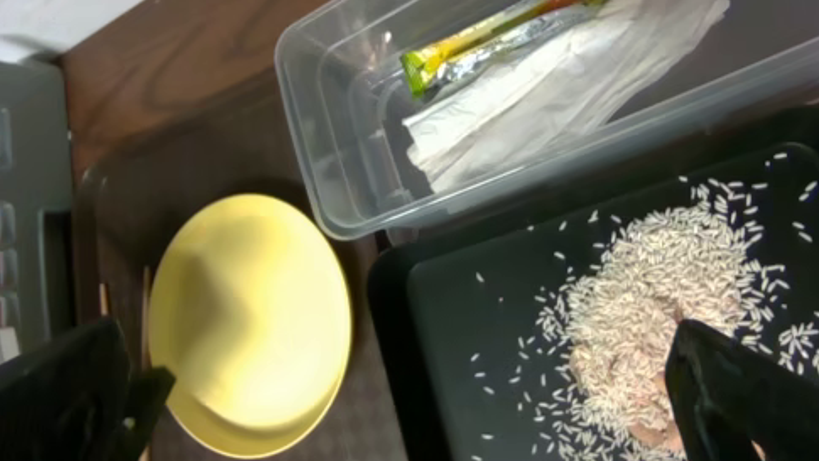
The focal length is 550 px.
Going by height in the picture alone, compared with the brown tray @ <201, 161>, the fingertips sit lower.
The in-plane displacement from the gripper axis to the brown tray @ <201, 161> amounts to 6.4 inches to the left and 4.6 inches down.
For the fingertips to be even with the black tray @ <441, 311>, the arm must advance 8.5 inches.
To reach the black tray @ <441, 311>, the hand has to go right.
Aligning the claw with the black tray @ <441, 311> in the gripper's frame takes 1.3 inches to the right and 6.5 inches down.
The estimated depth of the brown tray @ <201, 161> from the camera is 18.3 inches.
